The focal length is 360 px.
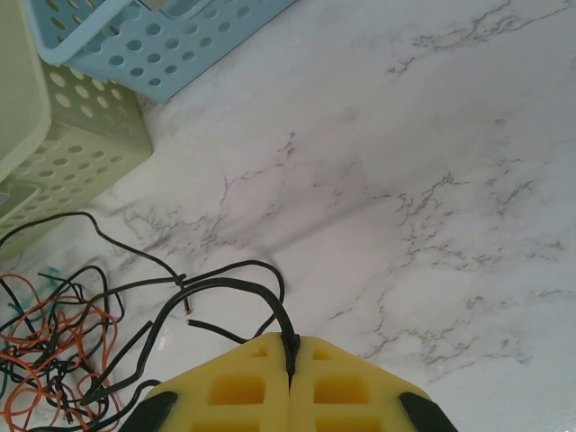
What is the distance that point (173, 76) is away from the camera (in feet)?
0.768

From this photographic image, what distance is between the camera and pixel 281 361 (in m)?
0.076

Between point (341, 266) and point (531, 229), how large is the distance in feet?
0.304

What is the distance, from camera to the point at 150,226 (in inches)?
10.10

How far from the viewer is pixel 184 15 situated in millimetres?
191

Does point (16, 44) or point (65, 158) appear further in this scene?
point (16, 44)

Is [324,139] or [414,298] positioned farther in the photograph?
[324,139]

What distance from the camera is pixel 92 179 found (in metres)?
0.252

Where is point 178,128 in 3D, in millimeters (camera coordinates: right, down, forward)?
(-78, -65, 254)

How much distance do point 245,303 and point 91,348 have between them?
0.465 ft

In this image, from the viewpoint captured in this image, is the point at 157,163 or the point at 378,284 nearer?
the point at 378,284

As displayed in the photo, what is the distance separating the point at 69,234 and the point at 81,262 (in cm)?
2.8

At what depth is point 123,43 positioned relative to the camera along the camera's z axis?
19.1cm

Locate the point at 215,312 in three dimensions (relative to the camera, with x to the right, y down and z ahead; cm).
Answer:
(-4.7, 6.0, 22.8)

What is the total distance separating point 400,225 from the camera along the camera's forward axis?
187 millimetres

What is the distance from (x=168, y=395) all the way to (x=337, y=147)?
16.7cm

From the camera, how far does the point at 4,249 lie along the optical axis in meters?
0.296
